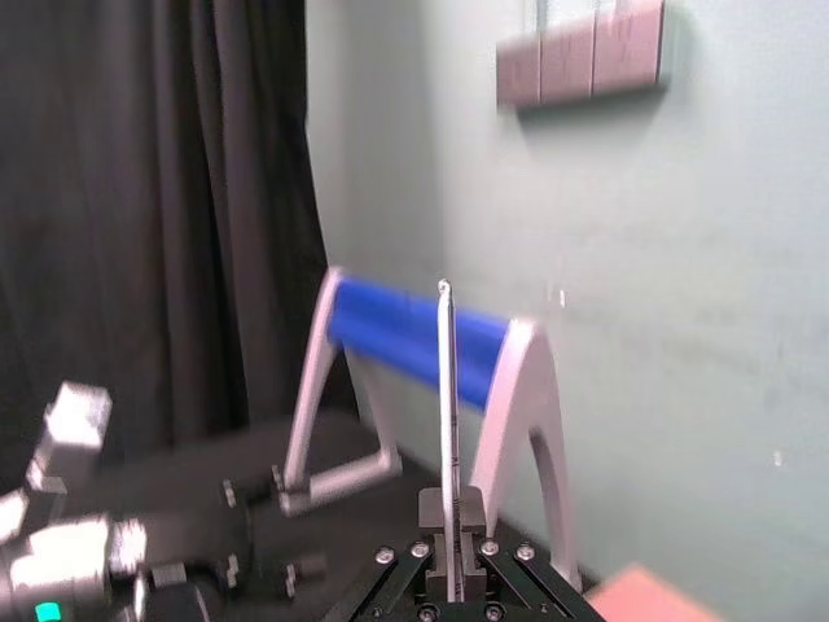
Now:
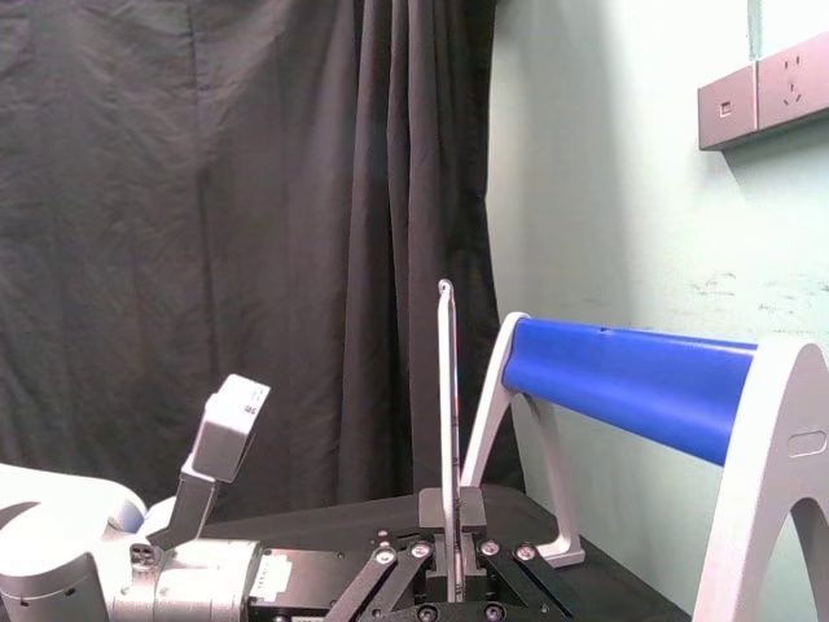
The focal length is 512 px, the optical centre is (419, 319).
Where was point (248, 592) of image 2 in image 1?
[108, 566]
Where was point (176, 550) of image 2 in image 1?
[29, 540]
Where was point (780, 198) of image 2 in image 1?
[555, 162]
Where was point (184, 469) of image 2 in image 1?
[33, 481]
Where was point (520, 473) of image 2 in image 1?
[351, 392]
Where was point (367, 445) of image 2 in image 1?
[200, 383]
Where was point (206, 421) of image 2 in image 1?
[56, 440]
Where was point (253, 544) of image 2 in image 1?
[103, 520]
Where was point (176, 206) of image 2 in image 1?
out of view
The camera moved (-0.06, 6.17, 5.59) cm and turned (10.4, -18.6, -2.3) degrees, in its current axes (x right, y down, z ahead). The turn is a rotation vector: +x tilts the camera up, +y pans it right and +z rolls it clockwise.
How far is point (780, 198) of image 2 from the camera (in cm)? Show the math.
Same point in image 1: (555, 162)
Lens distortion: small
With the camera's turn undone = (555, 162) rotated by (-10.4, 18.6, 2.3) degrees = (753, 254)
Shift in y = 254 − 198 = 56 px
Pixels from centre = 254 − 319 = -65 px
Depth = (focal length × move down − pixels from centre × move ahead) / shift = (512 × 6.17 − (-65) × 5.59) / 56 = (3159.04 − (-363.35)) / 56 = 3522.39 / 56 = 62.9 cm
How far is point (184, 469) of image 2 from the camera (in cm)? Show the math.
Same point in image 1: (33, 481)
Lens distortion: small
With the camera's turn undone = (33, 481) rotated by (-10.4, 18.6, 2.3) degrees = (226, 542)
Shift in y = 542 − 469 = 73 px
Pixels from centre = 542 − 319 = 223 px
Depth = (focal length × move down − pixels from centre × move ahead) / shift = (512 × 6.17 − 223 × 5.59) / 73 = (3159.04 − 1246.57) / 73 = 1912.47 / 73 = 26.2 cm
